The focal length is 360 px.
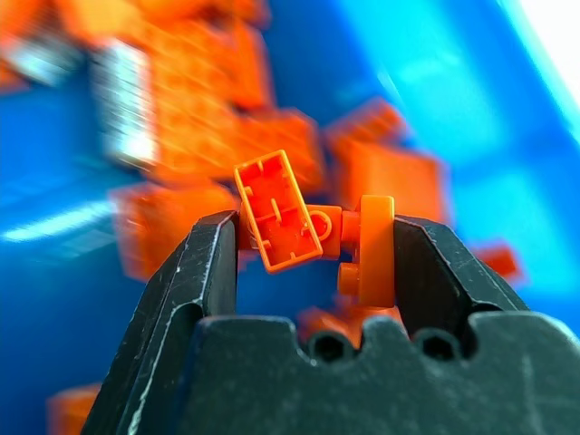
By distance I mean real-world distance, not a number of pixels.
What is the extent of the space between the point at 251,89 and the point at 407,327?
10.7cm

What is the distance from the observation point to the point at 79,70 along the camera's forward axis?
5.56 inches

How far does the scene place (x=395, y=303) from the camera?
0.095m

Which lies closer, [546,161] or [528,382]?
[528,382]

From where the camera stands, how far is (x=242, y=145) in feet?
0.452

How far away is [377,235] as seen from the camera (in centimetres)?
9.9

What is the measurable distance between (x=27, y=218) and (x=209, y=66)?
0.090 m

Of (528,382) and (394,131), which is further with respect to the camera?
(394,131)

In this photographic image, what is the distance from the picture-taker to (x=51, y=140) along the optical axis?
134 millimetres

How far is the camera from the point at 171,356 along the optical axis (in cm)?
5.7

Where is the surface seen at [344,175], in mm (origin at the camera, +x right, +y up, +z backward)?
(22, 15, -135)

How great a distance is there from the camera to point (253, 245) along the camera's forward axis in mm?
107

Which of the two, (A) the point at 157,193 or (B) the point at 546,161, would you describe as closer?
(A) the point at 157,193

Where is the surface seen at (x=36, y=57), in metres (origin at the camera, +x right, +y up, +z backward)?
(-0.097, 0.062, -0.137)

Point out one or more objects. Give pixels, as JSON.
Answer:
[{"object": "blue bin", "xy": [453, 101]}]

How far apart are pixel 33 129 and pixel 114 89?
0.116ft

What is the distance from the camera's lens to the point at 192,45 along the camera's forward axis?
144 millimetres

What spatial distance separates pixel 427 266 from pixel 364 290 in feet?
0.078
